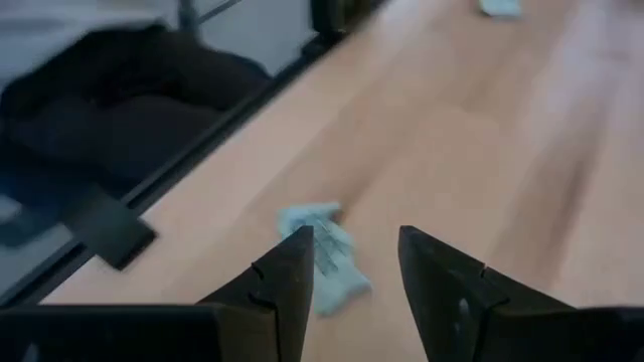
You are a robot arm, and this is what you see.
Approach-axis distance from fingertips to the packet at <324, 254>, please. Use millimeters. 35mm.
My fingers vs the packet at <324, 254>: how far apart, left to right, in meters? Left by 0.010m.
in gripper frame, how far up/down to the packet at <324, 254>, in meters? Down by 0.029m.
